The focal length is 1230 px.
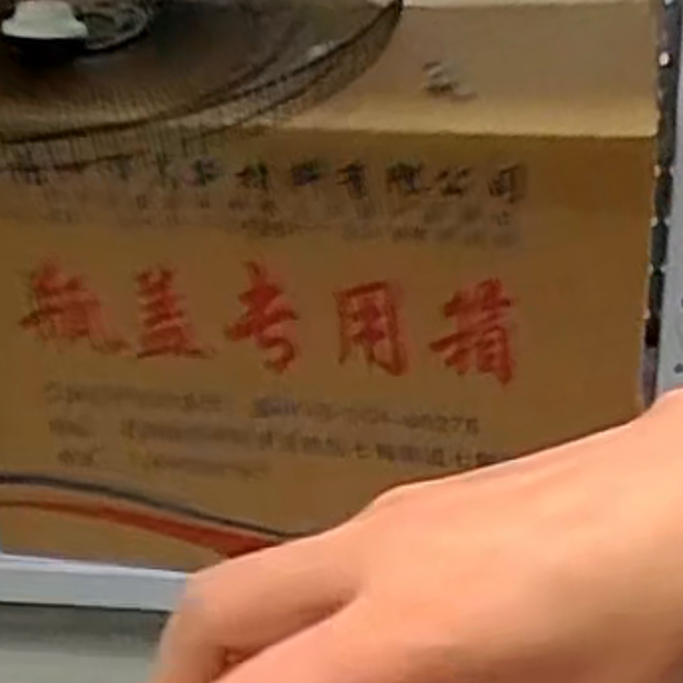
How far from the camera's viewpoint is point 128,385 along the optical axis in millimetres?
1074

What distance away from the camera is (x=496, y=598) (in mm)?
256

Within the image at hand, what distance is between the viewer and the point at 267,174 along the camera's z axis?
0.88 m

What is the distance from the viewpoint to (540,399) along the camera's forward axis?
102.3cm

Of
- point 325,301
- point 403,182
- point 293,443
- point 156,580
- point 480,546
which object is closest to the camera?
point 480,546

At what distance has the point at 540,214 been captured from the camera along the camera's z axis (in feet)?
2.83

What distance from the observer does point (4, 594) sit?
4.144ft

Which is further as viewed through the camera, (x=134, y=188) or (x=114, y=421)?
(x=114, y=421)

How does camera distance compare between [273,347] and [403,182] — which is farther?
[273,347]

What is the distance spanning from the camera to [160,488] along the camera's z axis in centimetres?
114.6

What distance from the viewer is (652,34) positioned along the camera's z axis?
998 millimetres

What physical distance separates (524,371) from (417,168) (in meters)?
0.24

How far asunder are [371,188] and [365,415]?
25.3 centimetres

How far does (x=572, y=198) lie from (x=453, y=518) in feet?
2.00

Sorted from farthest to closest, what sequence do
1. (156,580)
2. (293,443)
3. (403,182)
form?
1. (156,580)
2. (293,443)
3. (403,182)

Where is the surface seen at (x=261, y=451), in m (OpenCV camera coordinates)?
(-0.071, 0.098, 1.096)

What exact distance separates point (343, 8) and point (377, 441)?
403mm

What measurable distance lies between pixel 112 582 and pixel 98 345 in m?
0.29

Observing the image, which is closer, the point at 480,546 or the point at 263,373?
the point at 480,546

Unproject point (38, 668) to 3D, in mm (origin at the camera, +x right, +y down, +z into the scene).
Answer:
(-323, 349, 1315)

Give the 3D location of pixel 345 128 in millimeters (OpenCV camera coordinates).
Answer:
(3, -144, 839)

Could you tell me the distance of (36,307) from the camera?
40.69 inches

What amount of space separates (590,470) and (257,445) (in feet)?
2.70
